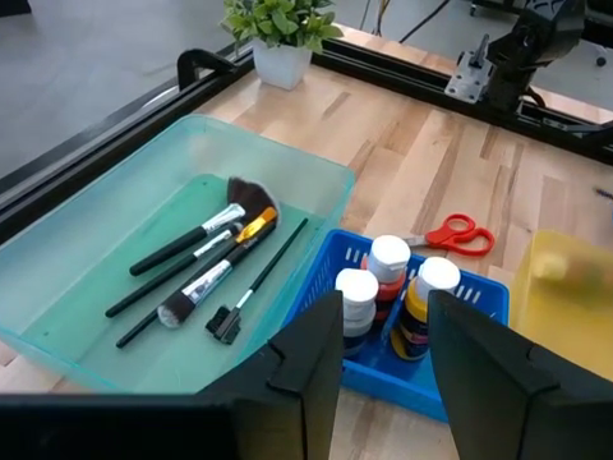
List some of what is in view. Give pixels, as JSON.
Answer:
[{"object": "blue tray", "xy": [479, 297]}]

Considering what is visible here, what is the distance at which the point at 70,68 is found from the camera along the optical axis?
90.52 inches

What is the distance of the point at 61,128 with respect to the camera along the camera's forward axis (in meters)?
1.944

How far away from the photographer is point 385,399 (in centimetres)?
30.2

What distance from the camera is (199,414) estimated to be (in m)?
0.035

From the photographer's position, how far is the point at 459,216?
1.455 ft

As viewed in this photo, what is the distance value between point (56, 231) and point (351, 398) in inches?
10.14

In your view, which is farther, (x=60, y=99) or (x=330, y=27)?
(x=60, y=99)

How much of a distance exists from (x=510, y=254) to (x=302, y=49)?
37.1 centimetres

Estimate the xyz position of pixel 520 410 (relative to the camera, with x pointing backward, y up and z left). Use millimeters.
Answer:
(-58, -27, -32)

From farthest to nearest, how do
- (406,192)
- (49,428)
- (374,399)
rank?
(406,192) > (374,399) > (49,428)

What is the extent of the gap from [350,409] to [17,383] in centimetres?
23.3

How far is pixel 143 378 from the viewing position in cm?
31.1

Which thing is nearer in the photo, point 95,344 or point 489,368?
point 489,368

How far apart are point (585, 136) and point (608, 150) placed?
0.038 meters

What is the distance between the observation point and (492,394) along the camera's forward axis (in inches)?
2.61

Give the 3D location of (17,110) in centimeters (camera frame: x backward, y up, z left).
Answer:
(-200.4, 53.9, 129.7)

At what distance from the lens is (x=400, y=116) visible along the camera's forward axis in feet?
1.940
